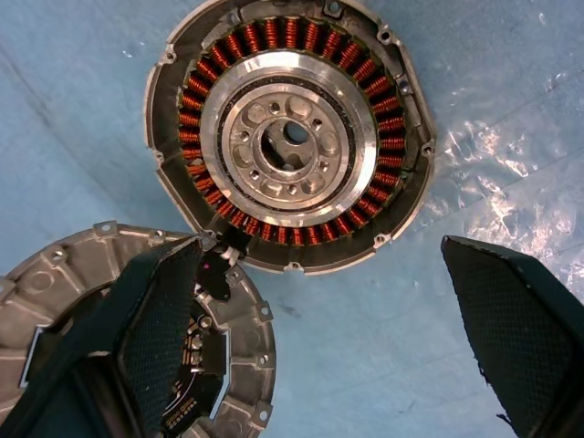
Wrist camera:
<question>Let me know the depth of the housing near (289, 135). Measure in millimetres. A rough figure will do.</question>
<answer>Roughly 130 millimetres from the viewpoint.</answer>
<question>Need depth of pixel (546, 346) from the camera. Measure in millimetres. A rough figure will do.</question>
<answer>That's 62 millimetres.</answer>
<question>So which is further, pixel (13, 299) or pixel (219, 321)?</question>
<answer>That would be pixel (219, 321).</answer>
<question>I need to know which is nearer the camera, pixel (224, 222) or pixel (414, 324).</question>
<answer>Pixel (224, 222) is nearer.</answer>
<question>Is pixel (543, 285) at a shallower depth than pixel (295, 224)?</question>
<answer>yes</answer>
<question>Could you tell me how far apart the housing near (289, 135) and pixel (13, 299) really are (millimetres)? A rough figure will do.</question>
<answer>That's roughly 101 millimetres.</answer>
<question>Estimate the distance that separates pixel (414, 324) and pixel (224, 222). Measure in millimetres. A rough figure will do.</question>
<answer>The distance is about 108 millimetres.</answer>
